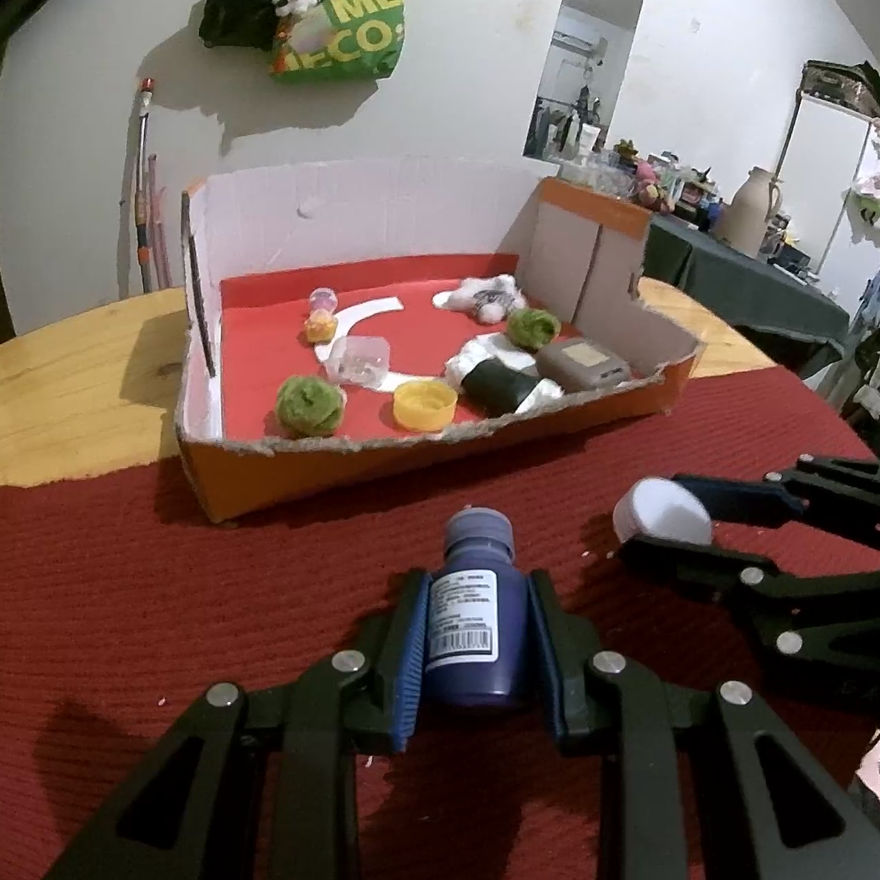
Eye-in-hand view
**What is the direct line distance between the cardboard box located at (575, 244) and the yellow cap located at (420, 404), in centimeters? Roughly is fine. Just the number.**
21

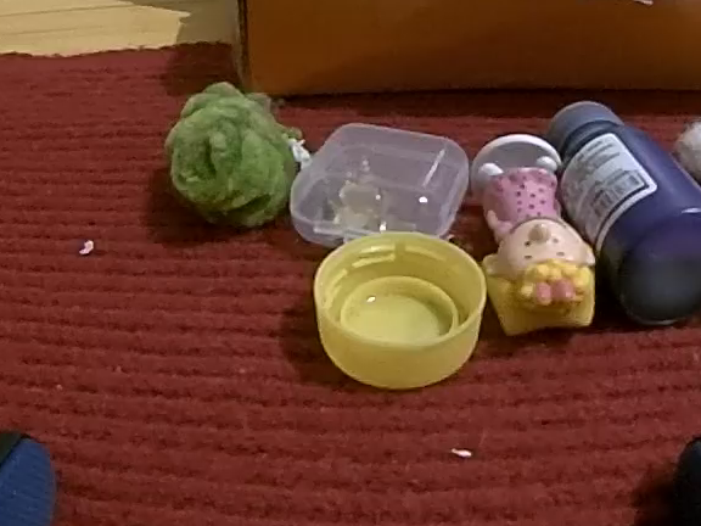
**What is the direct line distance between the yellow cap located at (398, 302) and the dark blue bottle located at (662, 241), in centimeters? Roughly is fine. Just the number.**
5

